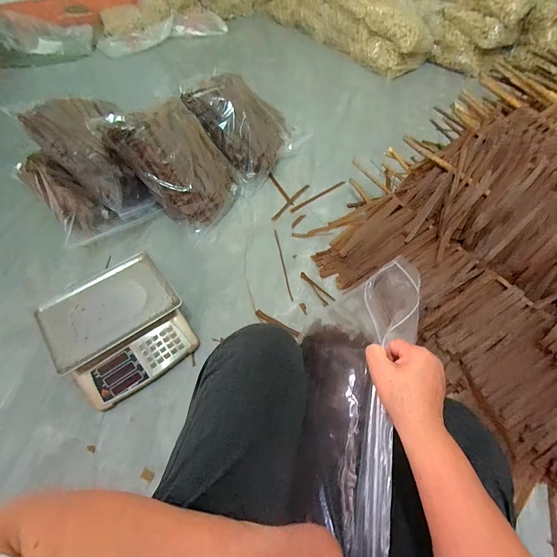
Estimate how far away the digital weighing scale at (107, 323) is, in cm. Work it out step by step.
Endpoints: (55, 369), (181, 299)
Actual size: about 40.9 cm
Size in pixels = sqrt((181 - 55)^2 + (369 - 299)^2) = 144 px
Focal length: about 300 px
Depth = focal length * actual size / size in pixels = 300 * 40.9 / 144 = 85.2 cm
